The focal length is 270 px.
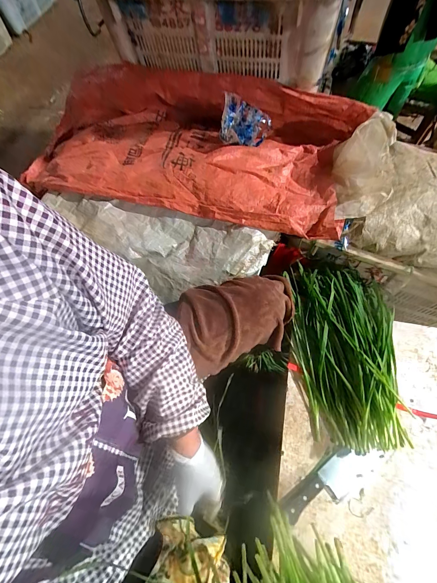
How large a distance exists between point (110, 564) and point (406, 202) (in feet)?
3.09

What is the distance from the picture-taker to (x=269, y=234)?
67.9cm

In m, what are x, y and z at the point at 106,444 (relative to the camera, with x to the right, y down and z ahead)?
(-0.147, 0.201, 0.351)

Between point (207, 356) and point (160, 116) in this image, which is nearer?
point (207, 356)

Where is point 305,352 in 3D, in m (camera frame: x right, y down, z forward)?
(0.208, 0.147, 0.643)

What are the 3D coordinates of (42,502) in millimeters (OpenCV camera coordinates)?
(-158, 189, 241)

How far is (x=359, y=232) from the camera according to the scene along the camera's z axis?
678 mm

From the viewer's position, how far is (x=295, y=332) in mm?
659

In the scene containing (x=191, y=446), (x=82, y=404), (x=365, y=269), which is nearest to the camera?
(x=82, y=404)

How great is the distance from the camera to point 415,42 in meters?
0.90

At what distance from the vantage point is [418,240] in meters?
0.66

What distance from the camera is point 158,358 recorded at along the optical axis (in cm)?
40.5

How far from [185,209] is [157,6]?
442mm

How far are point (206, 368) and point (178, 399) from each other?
0.15 meters

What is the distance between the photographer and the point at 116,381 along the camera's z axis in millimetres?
383

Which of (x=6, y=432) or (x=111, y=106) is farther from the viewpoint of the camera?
(x=111, y=106)

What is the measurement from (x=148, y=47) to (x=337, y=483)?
1.10m

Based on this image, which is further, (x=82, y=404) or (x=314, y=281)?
(x=314, y=281)

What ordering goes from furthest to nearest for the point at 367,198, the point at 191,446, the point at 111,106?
the point at 111,106
the point at 367,198
the point at 191,446

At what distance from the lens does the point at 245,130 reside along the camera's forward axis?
73.2cm

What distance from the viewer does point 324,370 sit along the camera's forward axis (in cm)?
60.6

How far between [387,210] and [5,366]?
2.632 feet

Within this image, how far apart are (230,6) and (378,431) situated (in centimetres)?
91.7
